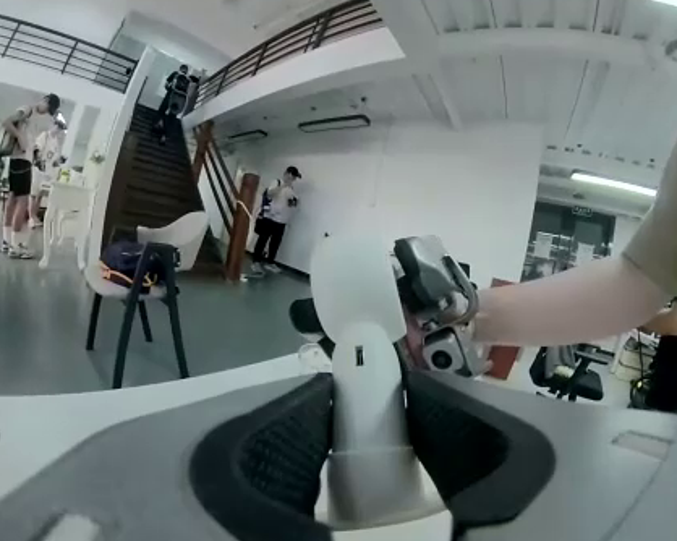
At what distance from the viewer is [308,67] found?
83.06 inches

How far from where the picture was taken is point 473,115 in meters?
2.21

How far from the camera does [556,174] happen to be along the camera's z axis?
99.32 inches

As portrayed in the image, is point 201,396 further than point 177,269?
No

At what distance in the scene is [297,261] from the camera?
393.6cm

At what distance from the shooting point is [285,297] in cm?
275.7

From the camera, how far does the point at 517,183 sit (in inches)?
82.18

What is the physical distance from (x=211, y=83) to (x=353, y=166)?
12.755 ft

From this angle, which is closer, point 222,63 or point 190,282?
point 190,282

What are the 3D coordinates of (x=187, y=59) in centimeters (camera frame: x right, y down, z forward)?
(-384.2, -501.6, 426.4)

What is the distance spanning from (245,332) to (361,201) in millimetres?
2239

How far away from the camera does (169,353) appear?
124.9cm

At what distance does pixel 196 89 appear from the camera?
441.0 cm

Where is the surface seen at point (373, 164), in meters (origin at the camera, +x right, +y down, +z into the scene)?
(0.454, -1.429, 3.075)

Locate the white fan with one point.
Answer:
(363, 383)

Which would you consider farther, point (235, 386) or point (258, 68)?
point (258, 68)

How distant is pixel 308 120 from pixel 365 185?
1.49 m

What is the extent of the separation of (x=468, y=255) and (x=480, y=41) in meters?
2.02
